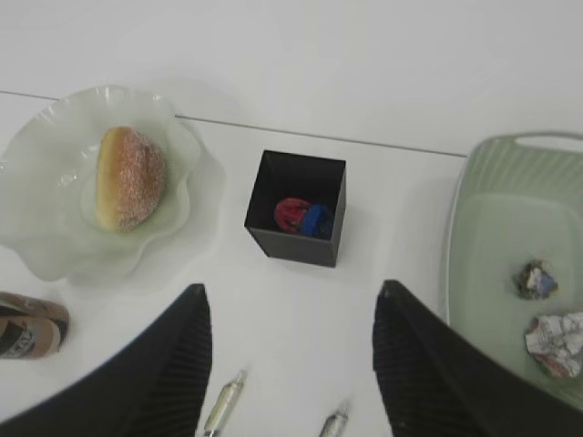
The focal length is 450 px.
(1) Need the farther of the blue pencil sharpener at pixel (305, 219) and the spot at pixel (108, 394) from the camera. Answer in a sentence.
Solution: Of the blue pencil sharpener at pixel (305, 219) and the spot at pixel (108, 394), the more remote from the camera is the blue pencil sharpener at pixel (305, 219).
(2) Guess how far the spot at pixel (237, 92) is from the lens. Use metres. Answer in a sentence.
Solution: The distance from the camera to the spot at pixel (237, 92) is 0.538 m.
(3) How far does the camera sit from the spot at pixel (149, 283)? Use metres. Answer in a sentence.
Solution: The distance between the lens and the spot at pixel (149, 283) is 0.466 m.
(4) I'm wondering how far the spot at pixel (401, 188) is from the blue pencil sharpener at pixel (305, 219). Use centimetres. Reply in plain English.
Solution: Straight-line distance, the blue pencil sharpener at pixel (305, 219) to the spot at pixel (401, 188): 11.5 cm.
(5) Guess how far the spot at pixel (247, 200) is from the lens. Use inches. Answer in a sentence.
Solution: In this image, the depth of the spot at pixel (247, 200) is roughly 19.1 in.
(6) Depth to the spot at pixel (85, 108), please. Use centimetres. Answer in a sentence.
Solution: Looking through the camera, the spot at pixel (85, 108) is about 51.3 cm away.
